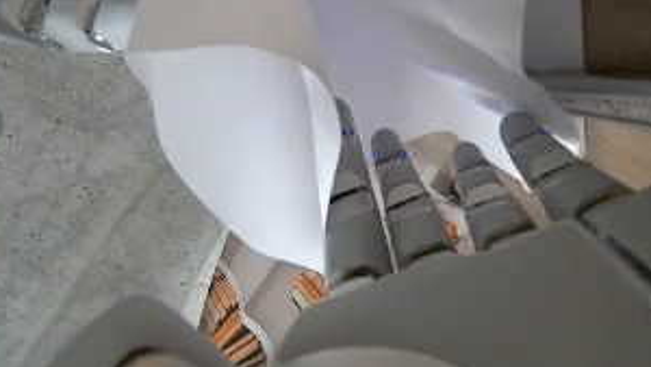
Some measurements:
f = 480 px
<question>Out of point (x=645, y=231) and point (x=113, y=35), which is closer in?</question>
<answer>point (x=645, y=231)</answer>
<question>Estimate the true distance between point (x=645, y=231) and point (x=630, y=1). Measure in centimetres.</question>
<answer>7.2 cm</answer>
<question>Say which is more distant from the camera: point (x=630, y=1) or point (x=131, y=237).</question>
<answer>point (x=131, y=237)</answer>
<question>Measured from the camera, is point (x=498, y=313) farther than point (x=9, y=98)? (yes/no)</question>
<answer>no</answer>
<question>how far point (x=113, y=35) from point (x=498, y=313)
Measure in centimetres.</question>
<answer>14.3 cm</answer>
<question>If I'm looking through this camera, how far away is point (x=313, y=283)? Measure in centimetres.</question>
<answer>83.0 cm</answer>
<question>Not the pixel distance, the real one: how far is point (x=131, y=237) from point (x=9, y=98)? Measure in centimetres.</question>
<answer>31.4 cm</answer>
